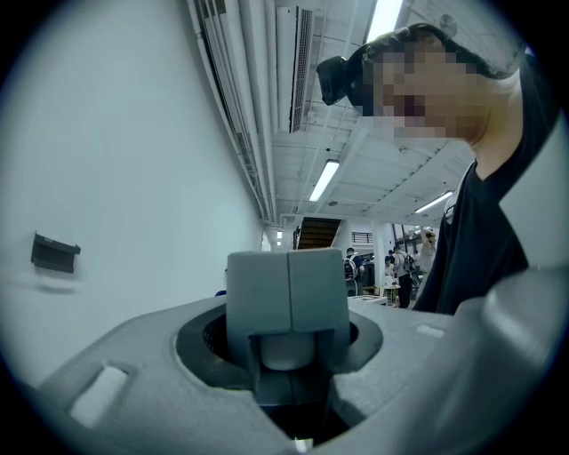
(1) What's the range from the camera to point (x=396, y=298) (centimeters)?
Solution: 227 cm
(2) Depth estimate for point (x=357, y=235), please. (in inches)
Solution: 152 in
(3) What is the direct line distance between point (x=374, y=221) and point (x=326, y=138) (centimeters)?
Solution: 330 cm
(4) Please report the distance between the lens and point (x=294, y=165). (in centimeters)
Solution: 230 cm
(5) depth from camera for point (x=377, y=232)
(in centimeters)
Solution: 362 cm
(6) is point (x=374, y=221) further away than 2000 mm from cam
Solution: yes
